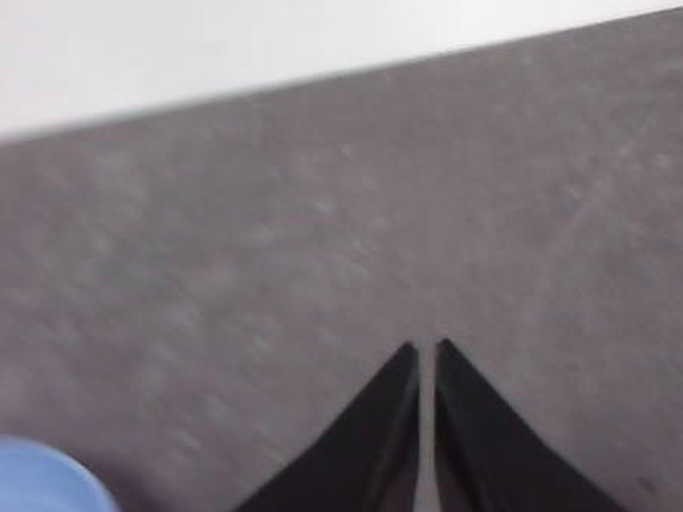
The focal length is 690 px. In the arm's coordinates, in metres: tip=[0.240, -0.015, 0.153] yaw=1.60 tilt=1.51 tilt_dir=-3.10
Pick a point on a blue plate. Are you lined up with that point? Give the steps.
Blue plate: pixel (2, 492)
Going straight down, the gripper lands: below the image
Offset right in the image ≈ -0.200 m
Offset up in the image ≈ 0.106 m
Image right, in the arm's axes = (cos(yaw), sin(yaw)) = (cos(1.60), sin(1.60)) = (-0.029, 1.000)
Image up, in the arm's axes = (-sin(yaw), cos(yaw)) = (-1.000, -0.029)
Move = offset right × image right + offset up × image up = -0.200 × (-0.029, 1.000) + 0.106 × (-1.000, -0.029) = (-0.100, -0.203) m
Target = tip + move = (0.240, -0.015) + (-0.100, -0.203) = (0.140, -0.218) m
Distance to move = √((-0.100)² + (-0.203)²) = 0.226 m
Lined up (within 0.02 m)? 0.226 ≥ 0.02, so no
